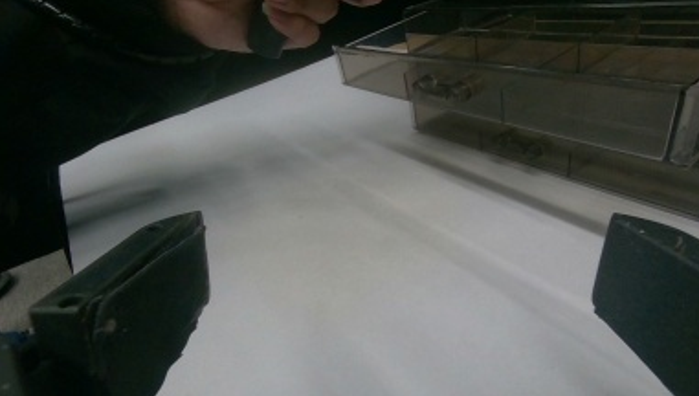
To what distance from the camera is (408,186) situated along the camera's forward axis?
0.295m

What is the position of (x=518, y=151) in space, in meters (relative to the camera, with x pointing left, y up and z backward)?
(-0.122, 0.034, -0.284)

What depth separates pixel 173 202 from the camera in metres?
0.346

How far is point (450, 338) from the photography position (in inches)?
7.10

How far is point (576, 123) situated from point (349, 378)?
0.148 meters

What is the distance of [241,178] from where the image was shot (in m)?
0.359

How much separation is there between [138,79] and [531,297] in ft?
0.923

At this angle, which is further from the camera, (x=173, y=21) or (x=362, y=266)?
(x=173, y=21)

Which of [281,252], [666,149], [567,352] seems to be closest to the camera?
[666,149]

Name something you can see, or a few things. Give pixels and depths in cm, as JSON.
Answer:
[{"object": "box", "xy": [567, 87], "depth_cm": 16.3}]

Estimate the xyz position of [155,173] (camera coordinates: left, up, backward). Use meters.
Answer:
(0.196, 0.025, -0.407)

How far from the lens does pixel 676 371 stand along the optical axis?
68mm

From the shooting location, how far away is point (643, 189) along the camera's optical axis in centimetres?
22.5

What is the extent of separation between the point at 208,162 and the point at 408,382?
31.2 centimetres

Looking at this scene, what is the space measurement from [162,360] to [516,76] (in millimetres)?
177

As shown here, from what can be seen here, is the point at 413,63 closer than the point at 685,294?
No

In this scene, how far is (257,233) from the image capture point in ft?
0.924

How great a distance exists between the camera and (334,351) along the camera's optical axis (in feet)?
0.615
